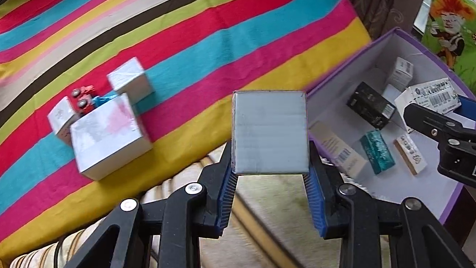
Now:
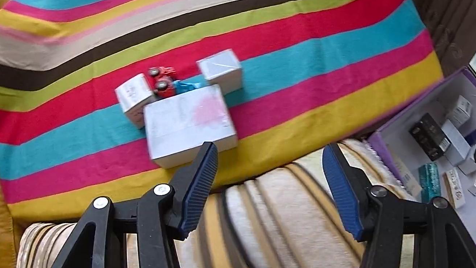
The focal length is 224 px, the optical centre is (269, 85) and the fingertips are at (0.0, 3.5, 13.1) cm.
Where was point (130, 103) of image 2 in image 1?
[59, 125]
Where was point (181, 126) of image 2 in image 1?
[98, 138]
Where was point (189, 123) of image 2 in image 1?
[104, 134]
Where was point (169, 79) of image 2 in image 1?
[88, 97]
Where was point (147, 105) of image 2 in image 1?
[72, 124]
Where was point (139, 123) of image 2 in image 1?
[70, 143]
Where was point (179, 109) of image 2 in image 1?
[95, 122]
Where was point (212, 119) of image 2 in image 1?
[122, 126]
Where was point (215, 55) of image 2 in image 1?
[123, 66]
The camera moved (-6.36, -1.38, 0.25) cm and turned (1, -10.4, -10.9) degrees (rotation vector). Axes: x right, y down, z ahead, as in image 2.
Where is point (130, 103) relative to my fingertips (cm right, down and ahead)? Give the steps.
Same point in image 1: (59, 125)
Lens distortion: too large to triangulate
Depth by eye ≈ 20.8 cm
Right of the camera ≈ -14.9 cm
Down from the camera ≈ 1.9 cm
From the fingertips = (right, down, depth) - fingertips = (-14.9, 1.9, 20.8) - (0.0, 3.5, 13.1) = (-14.9, -1.6, 7.7) cm
If I closed now, would that point be between the fingertips? no
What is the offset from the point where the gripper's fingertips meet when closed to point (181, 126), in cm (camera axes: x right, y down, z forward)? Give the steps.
Same point in image 1: (98, 138)
Lens distortion: too large to triangulate
Depth by eye ≈ 20.5 cm
Right of the camera ≈ -8.6 cm
Down from the camera ≈ 4.0 cm
From the fingertips = (right, down, depth) - fingertips = (-8.6, 4.0, 20.5) - (0.0, 3.5, 13.1) = (-8.6, 0.5, 7.4) cm
If I closed now, would that point be between the fingertips? no
